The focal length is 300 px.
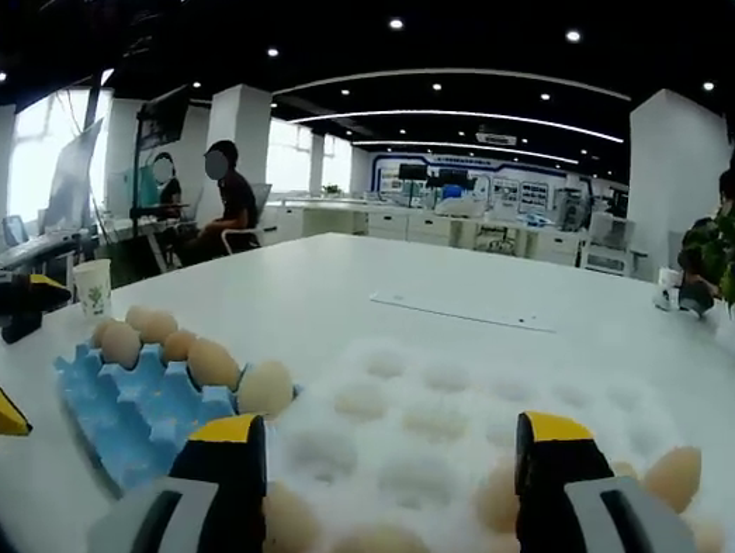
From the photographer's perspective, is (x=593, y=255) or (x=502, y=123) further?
(x=502, y=123)

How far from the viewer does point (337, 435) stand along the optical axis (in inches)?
6.12

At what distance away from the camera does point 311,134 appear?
621.3 cm

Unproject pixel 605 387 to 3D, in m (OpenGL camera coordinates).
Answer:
(0.207, -0.099, -0.185)

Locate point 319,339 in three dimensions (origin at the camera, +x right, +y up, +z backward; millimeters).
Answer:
(-57, -75, -345)

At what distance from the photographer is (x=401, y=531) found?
9.3cm

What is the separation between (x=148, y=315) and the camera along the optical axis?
0.233 metres

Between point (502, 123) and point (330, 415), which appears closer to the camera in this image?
point (330, 415)

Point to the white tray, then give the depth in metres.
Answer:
[413,415], 0.176 metres

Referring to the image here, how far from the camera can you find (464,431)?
16.0cm

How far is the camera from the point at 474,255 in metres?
0.858

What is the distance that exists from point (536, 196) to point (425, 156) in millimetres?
2727

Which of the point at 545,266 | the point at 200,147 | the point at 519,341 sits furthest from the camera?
the point at 200,147

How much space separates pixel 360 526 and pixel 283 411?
0.312 feet

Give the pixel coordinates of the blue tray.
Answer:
(132, 408)

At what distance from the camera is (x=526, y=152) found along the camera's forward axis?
5530 mm

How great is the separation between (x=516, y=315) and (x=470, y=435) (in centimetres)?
32.1

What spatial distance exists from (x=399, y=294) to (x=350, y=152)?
263.87 inches

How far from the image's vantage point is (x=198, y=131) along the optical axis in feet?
13.974
